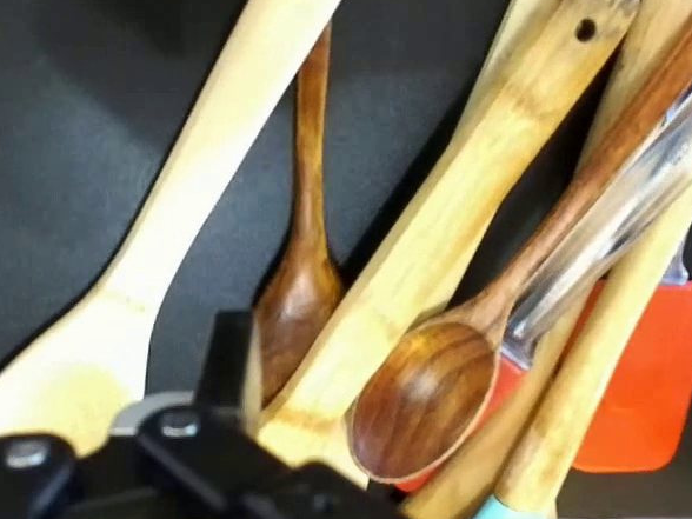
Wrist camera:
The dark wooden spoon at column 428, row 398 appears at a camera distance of 30.5 centimeters.
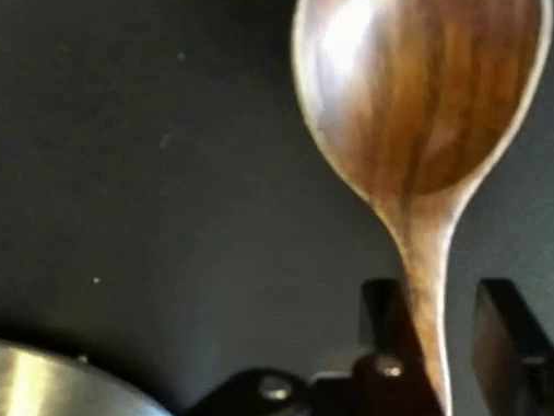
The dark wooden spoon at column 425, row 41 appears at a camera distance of 13.2 centimeters.
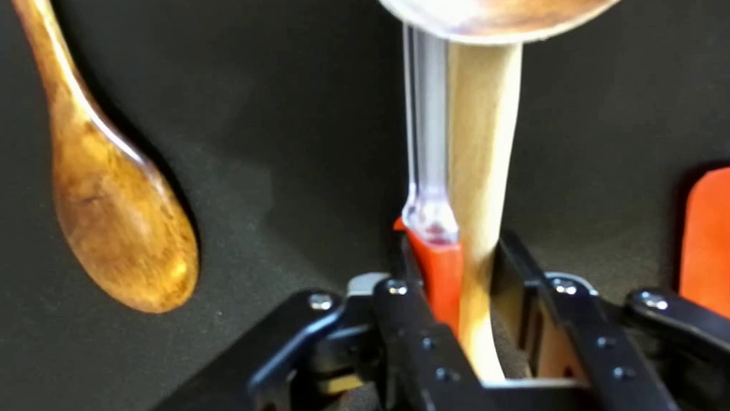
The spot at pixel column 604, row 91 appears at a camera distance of 16.0 centimeters.
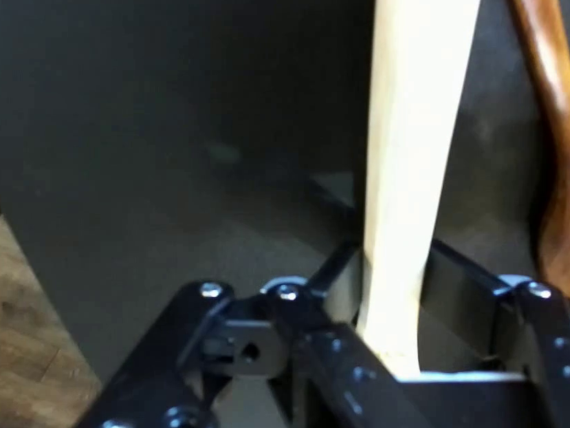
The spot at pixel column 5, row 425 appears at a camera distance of 143.4 centimeters.
